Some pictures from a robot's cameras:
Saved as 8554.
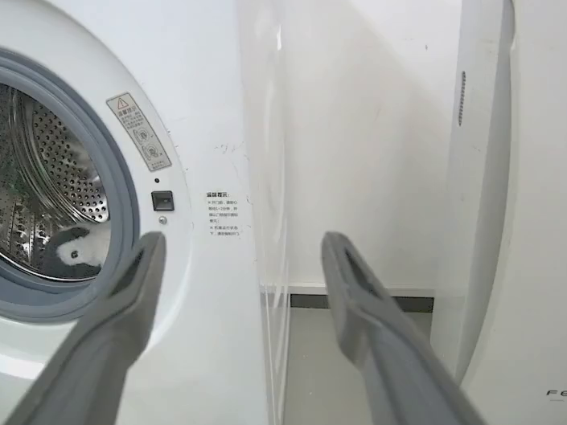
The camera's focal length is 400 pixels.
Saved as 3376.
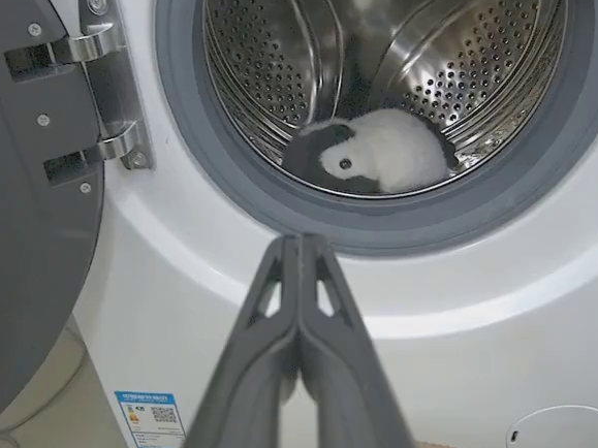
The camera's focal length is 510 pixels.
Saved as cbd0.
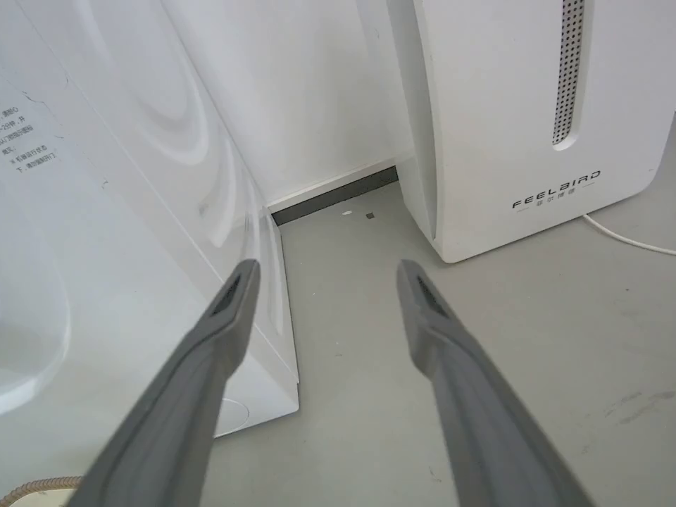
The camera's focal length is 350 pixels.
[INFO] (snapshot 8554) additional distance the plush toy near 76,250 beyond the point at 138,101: 10 inches
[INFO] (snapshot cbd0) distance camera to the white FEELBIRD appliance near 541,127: 18 inches
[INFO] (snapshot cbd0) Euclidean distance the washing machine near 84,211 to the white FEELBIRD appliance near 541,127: 21 inches
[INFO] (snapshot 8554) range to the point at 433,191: 35 inches
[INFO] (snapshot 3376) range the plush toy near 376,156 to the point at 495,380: 11 inches
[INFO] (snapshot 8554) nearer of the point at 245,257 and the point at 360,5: the point at 245,257
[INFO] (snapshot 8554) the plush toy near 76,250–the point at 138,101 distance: 15 inches
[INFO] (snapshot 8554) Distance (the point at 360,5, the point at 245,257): 24 inches
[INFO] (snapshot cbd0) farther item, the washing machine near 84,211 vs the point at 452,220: the point at 452,220
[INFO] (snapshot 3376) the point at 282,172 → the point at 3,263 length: 10 inches
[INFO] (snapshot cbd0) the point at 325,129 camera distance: 30 inches
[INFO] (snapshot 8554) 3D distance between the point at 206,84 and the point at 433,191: 26 inches
